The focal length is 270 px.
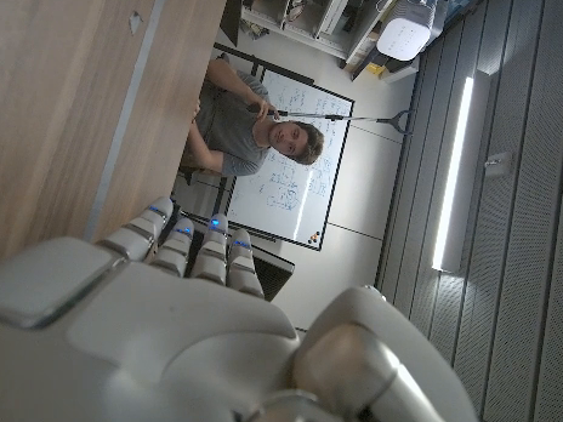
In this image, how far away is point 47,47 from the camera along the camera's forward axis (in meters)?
0.139

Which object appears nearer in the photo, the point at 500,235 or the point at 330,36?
the point at 500,235

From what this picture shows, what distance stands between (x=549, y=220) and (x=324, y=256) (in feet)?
4.641

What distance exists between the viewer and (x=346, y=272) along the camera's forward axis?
2.446m

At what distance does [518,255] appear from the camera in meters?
1.454

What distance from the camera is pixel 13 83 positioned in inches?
4.86

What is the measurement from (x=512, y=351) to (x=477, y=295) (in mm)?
293

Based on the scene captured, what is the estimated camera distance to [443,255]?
174.1 centimetres

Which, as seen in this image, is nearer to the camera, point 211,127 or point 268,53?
point 211,127

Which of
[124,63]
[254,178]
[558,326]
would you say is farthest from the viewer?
[254,178]

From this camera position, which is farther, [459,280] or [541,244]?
[459,280]

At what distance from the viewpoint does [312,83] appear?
7.706ft

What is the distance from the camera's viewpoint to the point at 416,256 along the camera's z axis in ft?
6.879

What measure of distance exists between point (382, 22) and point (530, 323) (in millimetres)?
1987

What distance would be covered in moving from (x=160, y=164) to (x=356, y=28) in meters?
2.497

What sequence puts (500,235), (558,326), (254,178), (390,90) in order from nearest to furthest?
(558,326), (500,235), (254,178), (390,90)

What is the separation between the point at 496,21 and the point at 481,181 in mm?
1060

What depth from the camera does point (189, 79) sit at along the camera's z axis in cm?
45.0

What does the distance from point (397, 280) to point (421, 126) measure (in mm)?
1238

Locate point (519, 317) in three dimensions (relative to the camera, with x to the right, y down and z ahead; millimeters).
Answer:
(1140, 475, 1379)

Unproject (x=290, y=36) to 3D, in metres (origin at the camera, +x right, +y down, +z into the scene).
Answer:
(0.068, -1.408, 2.397)

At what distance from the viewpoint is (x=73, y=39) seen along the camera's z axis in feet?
0.513

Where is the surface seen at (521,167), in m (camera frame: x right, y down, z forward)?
(1.278, -0.212, 1.554)
